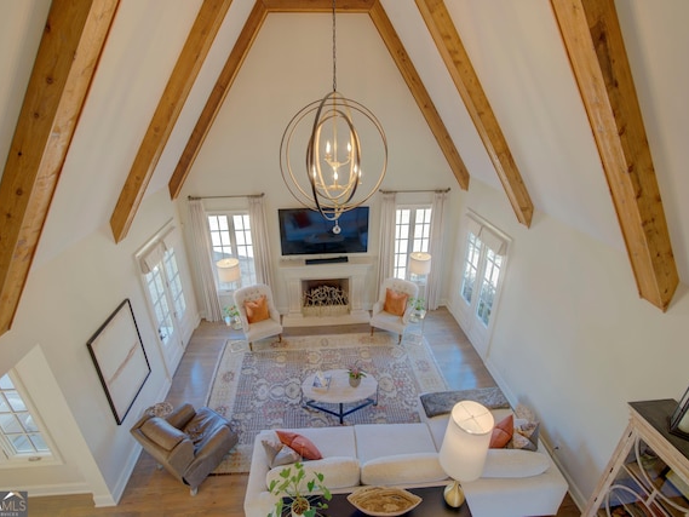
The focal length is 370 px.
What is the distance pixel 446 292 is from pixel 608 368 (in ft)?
12.6

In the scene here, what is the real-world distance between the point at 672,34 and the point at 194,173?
225 inches

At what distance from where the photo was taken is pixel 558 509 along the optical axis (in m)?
3.87

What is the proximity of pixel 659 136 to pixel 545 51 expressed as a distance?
3.15ft

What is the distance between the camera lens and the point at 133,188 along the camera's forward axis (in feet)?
13.1

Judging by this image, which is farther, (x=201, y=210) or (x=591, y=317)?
(x=201, y=210)

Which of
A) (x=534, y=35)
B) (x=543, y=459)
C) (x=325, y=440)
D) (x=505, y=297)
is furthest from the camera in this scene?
(x=505, y=297)

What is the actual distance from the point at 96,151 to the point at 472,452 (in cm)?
371

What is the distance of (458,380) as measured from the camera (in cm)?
563

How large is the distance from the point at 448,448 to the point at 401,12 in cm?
440

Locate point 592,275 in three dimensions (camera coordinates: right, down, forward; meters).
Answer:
(2.44, 0.17, 3.74)

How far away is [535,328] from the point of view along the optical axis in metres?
4.73

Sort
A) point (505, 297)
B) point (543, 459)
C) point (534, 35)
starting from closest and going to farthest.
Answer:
point (534, 35)
point (543, 459)
point (505, 297)

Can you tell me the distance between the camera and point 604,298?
360 centimetres

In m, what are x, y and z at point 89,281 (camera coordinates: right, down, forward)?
(-2.56, 0.23, 3.71)

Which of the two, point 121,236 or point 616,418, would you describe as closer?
point 616,418

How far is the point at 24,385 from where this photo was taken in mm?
3241

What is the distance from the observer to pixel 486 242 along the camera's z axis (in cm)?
569

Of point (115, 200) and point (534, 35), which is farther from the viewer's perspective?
point (115, 200)

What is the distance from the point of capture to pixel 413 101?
5.69m

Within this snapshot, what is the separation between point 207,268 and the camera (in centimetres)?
655

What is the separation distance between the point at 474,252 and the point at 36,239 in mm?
5773

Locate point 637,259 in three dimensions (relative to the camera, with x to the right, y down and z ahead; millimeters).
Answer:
(2231, 9, 2900)
